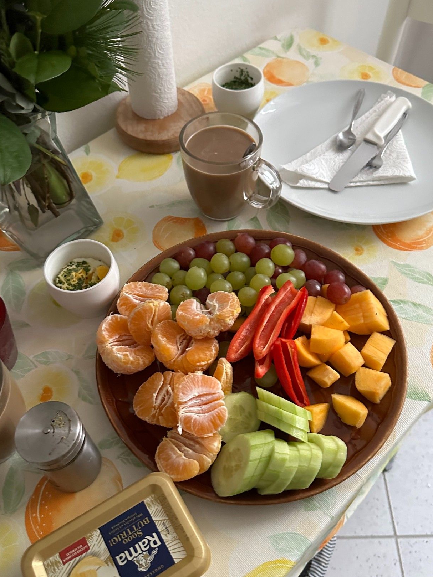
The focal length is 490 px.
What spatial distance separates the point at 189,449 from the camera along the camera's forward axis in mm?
596

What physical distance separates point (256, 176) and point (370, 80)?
478 millimetres

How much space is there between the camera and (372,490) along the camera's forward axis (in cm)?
135

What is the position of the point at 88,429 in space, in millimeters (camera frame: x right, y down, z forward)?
(-177, 196, 682)

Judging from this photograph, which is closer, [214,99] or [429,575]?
[214,99]

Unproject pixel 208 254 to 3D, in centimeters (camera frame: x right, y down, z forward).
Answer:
(-1, -5, 81)

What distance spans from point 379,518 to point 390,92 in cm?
108

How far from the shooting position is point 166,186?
3.19 ft

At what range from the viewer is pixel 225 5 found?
3.74 feet

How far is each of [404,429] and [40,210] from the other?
635 mm

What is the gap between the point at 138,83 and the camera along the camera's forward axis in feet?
3.17

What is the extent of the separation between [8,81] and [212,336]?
0.40m

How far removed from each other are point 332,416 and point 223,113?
21.6 inches

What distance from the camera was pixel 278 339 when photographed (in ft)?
2.26

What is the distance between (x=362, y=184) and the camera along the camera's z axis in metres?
0.91

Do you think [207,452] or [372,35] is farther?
[372,35]

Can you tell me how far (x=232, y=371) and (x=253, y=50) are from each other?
2.93 feet

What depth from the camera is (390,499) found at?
52.9 inches

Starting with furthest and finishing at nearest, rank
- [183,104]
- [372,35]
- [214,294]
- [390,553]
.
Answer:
[372,35], [390,553], [183,104], [214,294]

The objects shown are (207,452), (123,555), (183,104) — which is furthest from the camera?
(183,104)

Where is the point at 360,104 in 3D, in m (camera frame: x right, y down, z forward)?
(0.30, -0.38, 1.03)

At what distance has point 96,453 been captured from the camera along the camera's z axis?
0.62 metres

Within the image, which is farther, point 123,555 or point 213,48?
point 213,48
